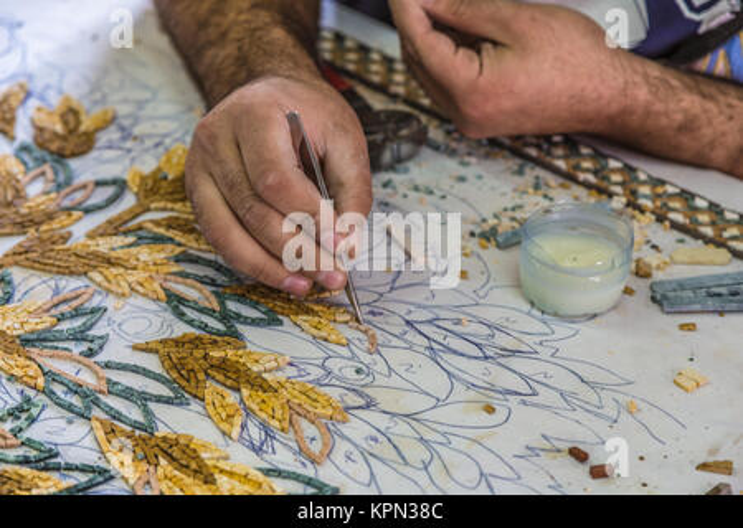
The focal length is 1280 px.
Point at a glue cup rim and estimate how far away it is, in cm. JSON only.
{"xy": [591, 218], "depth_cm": 63.7}
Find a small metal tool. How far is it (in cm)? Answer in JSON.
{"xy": [322, 187], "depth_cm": 60.7}
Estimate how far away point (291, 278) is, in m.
0.603
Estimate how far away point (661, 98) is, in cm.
70.4
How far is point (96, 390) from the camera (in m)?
0.562
